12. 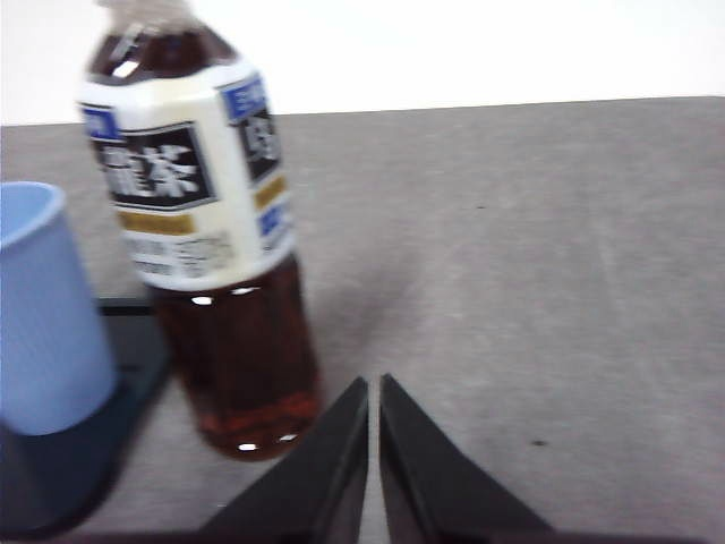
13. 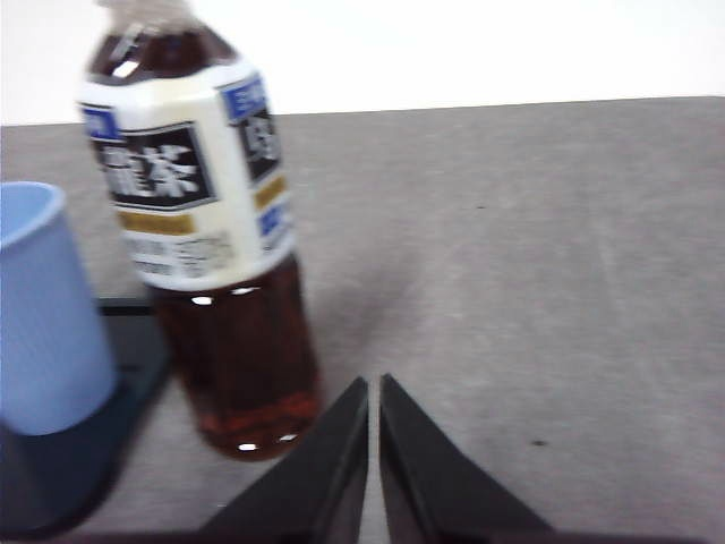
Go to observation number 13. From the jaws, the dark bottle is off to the left as seen in the photo.
